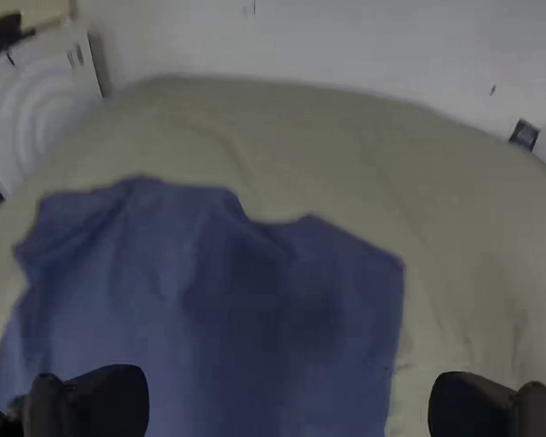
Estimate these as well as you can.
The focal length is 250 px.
**Is the point at (112, 277) at a shallower depth than the point at (181, 88)? (Y/N)**
Y.

**Guess how far the point at (357, 72) is from the lens. [metres]**
0.784

**What's the length of the vector from the point at (357, 72) to the point at (182, 174) (metres)?**
0.747

**Give the 3D distance separating the point at (112, 277) and the point at (171, 164). [metres]**
0.216

**Quick one: depth of the point at (182, 174) (metres)?**
0.386

